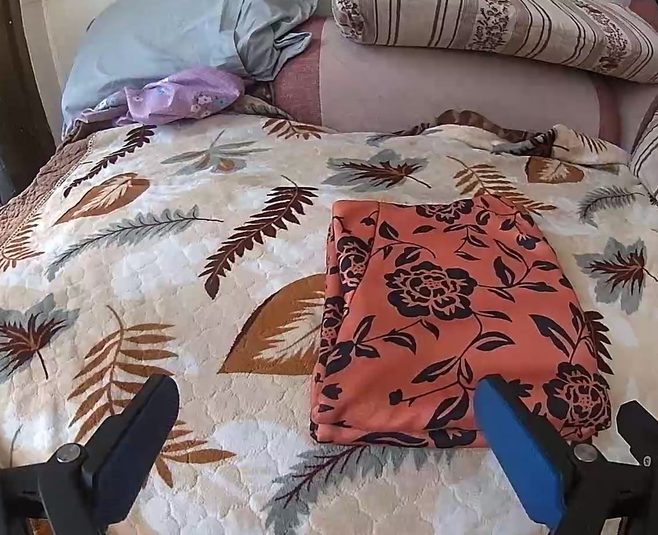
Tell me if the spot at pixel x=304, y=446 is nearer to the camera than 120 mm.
No.
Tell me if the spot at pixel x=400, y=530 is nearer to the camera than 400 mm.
Yes.
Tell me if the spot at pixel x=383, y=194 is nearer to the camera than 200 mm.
No.
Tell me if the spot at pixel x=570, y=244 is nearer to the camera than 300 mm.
No.
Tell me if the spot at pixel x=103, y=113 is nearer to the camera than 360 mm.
No.
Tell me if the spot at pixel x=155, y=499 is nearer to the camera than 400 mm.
Yes.
